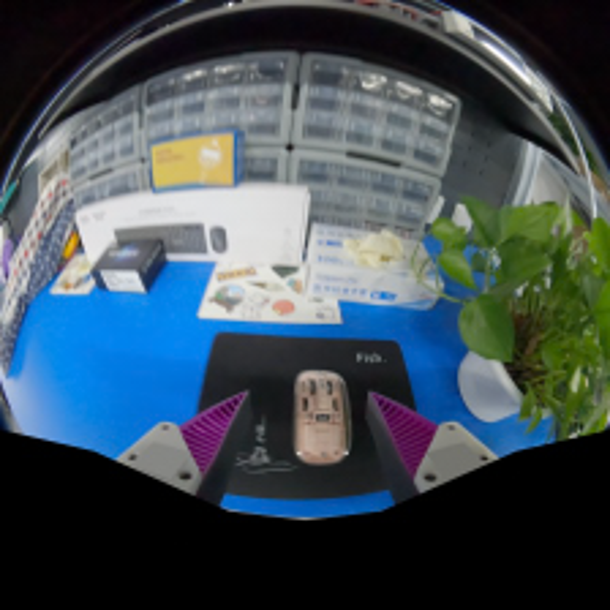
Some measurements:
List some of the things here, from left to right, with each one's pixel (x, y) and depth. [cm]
1. small black box: [134, 265], 31.8 cm
2. yellow box: [202, 159], 27.9 cm
3. sticker sheet: [243, 292], 36.8 cm
4. white keyboard box: [246, 224], 36.3 cm
5. black mouse pad: [265, 467], 19.8 cm
6. pink computer mouse: [322, 409], 23.1 cm
7. clear plastic drawer cabinet: [347, 191], 39.0 cm
8. crumpled white glove: [379, 249], 33.5 cm

